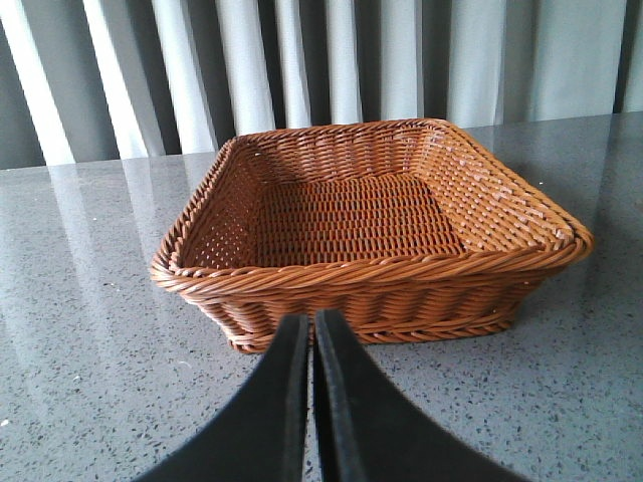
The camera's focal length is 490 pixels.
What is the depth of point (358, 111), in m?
0.753
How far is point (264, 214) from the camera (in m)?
0.490
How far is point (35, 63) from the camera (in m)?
0.688
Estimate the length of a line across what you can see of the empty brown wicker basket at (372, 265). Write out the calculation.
Real span ≈ 24.8 cm
Edge pixels: (160, 247), (577, 219)
Span in the image = √((577 − 160)² + (247 − 219)²) = 418 px
